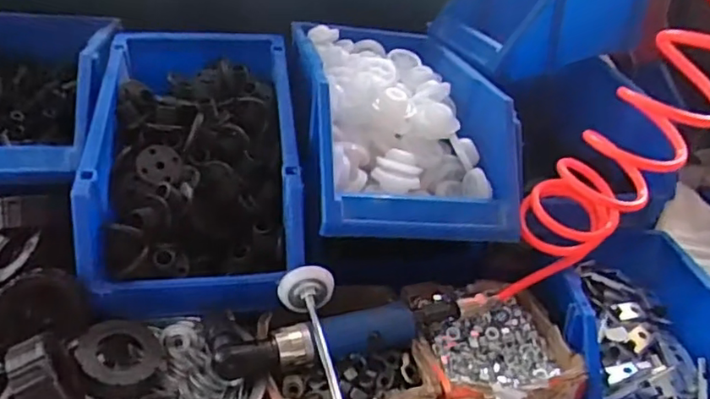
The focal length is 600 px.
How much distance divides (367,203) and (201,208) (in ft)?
0.539

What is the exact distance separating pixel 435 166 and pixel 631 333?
26.3cm

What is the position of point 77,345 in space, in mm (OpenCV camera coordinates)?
(-228, 120, 493)

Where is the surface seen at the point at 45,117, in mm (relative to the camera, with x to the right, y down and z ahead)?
(-378, -99, 732)

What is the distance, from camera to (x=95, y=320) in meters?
0.518

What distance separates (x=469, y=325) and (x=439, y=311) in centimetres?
4.8

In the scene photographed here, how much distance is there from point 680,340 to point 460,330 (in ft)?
0.712

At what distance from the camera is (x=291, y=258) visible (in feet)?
1.830

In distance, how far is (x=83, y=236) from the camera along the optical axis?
514mm

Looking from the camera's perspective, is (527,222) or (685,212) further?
(685,212)

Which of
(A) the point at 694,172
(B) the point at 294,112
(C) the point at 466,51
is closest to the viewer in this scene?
(B) the point at 294,112

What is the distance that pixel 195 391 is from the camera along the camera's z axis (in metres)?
0.503

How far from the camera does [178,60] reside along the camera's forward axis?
0.729 m

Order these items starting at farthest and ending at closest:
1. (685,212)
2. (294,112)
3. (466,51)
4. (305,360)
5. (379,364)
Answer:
(685,212) → (466,51) → (294,112) → (379,364) → (305,360)

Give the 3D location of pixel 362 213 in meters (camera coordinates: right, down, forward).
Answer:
(0.007, 0.013, 0.553)

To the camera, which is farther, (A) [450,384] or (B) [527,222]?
(B) [527,222]

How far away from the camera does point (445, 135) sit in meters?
0.643

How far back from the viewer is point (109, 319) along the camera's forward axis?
1.732ft

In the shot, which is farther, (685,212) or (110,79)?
(685,212)

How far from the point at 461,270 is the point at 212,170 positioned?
0.931ft

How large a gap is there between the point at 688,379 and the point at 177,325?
47.5 cm

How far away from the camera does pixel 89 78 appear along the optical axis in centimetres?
63.7

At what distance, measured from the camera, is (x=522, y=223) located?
59.8 centimetres
